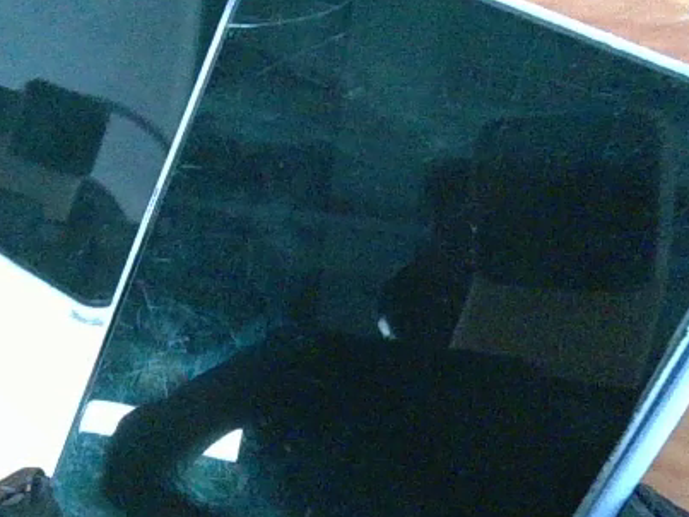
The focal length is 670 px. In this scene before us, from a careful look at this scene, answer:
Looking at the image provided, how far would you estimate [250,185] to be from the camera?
9.4 centimetres

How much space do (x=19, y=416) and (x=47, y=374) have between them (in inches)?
0.46

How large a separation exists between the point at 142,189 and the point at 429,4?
0.182ft

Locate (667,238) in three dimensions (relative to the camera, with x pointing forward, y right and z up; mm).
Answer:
(79, 38, 2)

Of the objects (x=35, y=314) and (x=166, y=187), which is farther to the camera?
(x=35, y=314)

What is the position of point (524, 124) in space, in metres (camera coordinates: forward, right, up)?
(0.083, 0.022, 0.016)

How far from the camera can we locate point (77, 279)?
0.116 meters

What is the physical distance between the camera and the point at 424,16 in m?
0.086

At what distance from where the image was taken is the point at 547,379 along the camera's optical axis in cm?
8.4

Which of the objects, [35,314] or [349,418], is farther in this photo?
[35,314]

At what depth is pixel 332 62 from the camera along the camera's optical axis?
0.295 feet

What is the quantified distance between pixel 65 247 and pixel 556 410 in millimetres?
86

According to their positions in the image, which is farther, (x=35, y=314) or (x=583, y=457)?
(x=35, y=314)

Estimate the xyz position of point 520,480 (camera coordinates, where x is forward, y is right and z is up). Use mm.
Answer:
(85, 22, -28)

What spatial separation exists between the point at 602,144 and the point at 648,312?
0.021 meters

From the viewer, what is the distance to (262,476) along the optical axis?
0.094 metres

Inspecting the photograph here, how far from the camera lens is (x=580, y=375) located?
83 millimetres

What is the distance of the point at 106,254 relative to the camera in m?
0.114

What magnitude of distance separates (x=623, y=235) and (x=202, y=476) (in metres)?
0.066

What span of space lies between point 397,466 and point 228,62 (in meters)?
0.060

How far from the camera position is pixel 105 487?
0.329 ft
